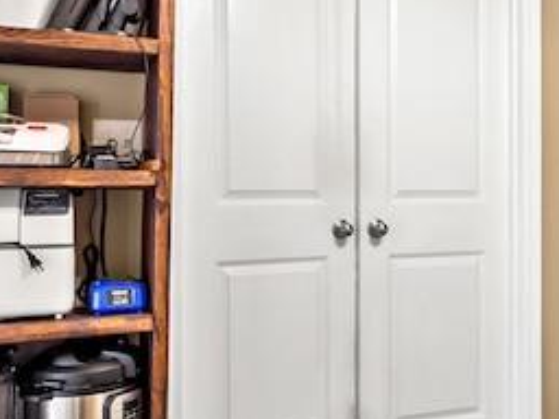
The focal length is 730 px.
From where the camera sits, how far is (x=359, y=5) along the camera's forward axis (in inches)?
92.1

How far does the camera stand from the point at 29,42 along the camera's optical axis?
1.61 metres

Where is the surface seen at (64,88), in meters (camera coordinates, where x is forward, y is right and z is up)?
(1.96, -0.57, 0.32)

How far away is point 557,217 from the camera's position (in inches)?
100

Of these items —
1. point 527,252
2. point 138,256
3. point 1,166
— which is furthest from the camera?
point 527,252

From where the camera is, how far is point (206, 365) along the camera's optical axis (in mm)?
2196

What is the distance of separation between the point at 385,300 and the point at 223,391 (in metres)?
0.61

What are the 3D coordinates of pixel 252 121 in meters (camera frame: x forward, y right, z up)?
(2.22, -0.08, 0.27)

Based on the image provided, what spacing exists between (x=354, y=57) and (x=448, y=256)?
0.75m

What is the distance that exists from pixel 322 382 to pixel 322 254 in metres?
0.42

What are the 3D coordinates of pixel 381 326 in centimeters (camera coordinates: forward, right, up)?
(241, 34, -39)

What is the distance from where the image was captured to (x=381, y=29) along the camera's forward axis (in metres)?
2.36

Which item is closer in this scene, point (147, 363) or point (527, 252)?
point (147, 363)

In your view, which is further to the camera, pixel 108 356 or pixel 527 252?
pixel 527 252

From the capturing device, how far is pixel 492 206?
2.53 m

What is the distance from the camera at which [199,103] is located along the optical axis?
84.8 inches

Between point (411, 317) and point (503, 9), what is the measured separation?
1131mm

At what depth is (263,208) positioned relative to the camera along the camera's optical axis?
7.37ft

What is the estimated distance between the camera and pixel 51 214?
5.39 feet

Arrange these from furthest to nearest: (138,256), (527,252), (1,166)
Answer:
(527,252)
(138,256)
(1,166)

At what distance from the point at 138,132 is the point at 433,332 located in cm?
121

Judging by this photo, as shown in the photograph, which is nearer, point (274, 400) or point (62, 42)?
point (62, 42)

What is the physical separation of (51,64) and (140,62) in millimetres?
228
